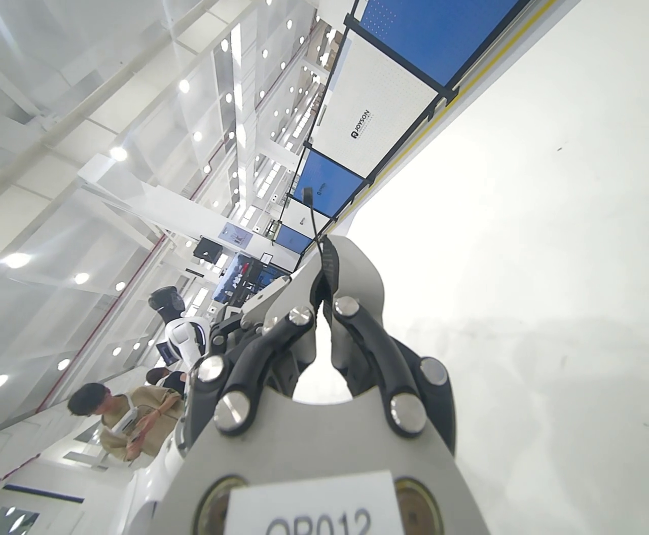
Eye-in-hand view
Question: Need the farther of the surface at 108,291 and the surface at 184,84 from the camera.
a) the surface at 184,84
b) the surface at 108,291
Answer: b

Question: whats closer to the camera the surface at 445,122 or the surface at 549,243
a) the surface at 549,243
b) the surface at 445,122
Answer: a

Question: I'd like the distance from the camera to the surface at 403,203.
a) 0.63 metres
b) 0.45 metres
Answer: b

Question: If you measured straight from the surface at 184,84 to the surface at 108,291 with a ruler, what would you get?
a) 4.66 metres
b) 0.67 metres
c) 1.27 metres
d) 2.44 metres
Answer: a

